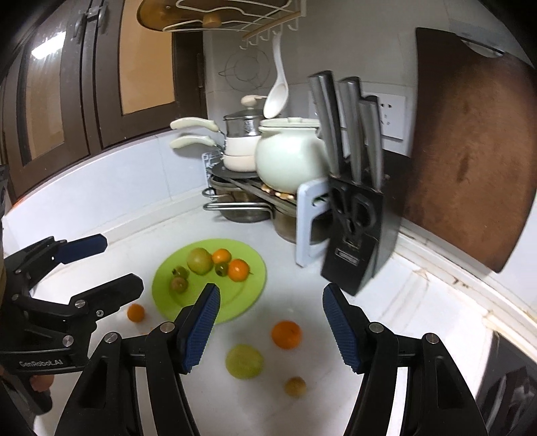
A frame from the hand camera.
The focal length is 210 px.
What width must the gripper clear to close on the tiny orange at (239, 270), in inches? Somewhere near 1.5 in.
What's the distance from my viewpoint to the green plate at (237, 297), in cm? It's 32.6 cm away.
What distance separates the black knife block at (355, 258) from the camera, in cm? Somewhere near 30.2 cm.
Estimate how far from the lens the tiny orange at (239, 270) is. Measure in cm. Close to 34.7 cm.
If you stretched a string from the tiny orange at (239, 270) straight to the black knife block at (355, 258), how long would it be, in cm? About 19.2 cm.
